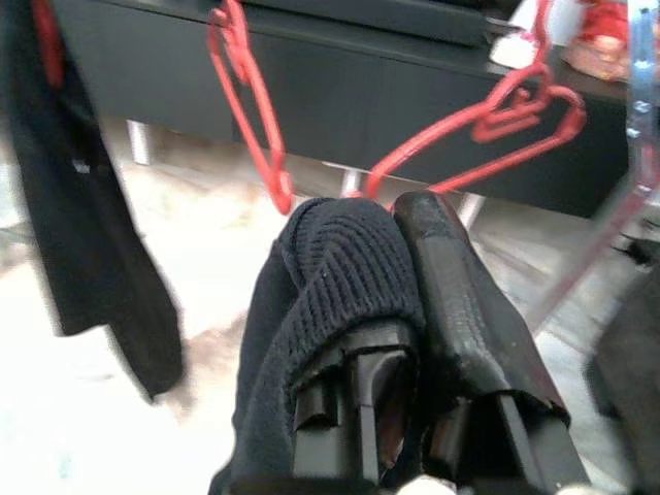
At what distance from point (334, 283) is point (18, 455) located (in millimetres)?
1006

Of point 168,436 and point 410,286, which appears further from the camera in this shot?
point 168,436

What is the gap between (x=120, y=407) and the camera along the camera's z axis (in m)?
0.860

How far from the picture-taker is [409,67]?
964 mm

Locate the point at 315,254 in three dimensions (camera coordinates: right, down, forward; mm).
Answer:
(-3, 3, 72)

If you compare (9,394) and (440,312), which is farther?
(9,394)

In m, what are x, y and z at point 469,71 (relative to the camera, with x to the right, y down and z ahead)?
(0.320, -0.383, 0.952)

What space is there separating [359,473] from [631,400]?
3.487ft

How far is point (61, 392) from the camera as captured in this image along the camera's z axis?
0.868 meters

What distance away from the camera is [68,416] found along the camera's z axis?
2.742 ft

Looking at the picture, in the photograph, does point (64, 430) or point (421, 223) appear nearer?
point (421, 223)

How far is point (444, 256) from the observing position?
6.6 cm

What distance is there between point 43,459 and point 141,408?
17.8 centimetres

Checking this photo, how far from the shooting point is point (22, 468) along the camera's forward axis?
2.507ft

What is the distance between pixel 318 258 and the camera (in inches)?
2.78

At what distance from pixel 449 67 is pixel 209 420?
93.7cm

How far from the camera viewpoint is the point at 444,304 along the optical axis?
6.0cm

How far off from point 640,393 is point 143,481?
0.998 m

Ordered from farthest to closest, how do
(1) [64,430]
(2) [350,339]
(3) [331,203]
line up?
1. (1) [64,430]
2. (3) [331,203]
3. (2) [350,339]

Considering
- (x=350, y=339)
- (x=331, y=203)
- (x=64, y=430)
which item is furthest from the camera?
(x=64, y=430)

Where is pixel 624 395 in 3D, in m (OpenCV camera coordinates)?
(0.631, 0.335, 0.886)

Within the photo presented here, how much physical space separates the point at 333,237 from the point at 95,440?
95.9 centimetres

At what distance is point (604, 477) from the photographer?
0.892m
